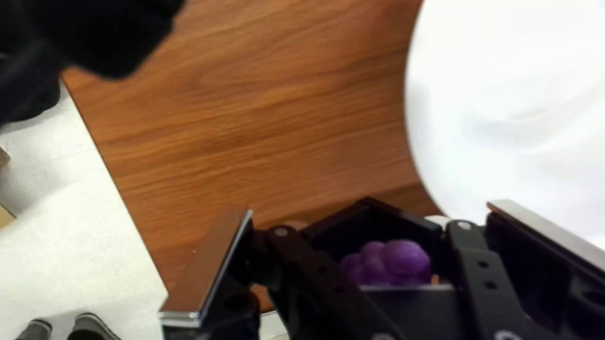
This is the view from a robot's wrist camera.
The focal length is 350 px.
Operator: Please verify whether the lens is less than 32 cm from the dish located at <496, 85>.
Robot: yes
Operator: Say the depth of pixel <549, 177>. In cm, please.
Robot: 23 cm
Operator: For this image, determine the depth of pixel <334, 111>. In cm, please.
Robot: 23 cm
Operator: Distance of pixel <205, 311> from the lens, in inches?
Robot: 3 in
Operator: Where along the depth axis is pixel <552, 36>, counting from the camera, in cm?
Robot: 21 cm
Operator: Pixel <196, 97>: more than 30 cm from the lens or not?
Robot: no
